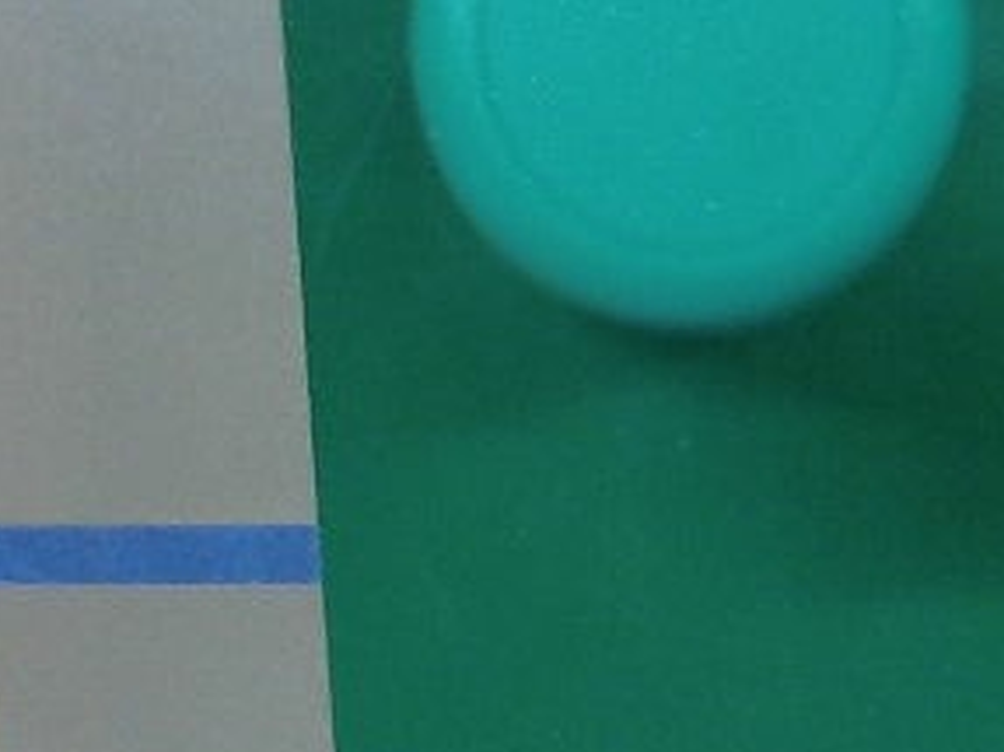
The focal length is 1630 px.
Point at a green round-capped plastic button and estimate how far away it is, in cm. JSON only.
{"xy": [687, 36], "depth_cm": 14.7}
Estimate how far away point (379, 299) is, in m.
0.186
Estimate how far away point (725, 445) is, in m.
0.185
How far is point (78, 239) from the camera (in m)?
0.265
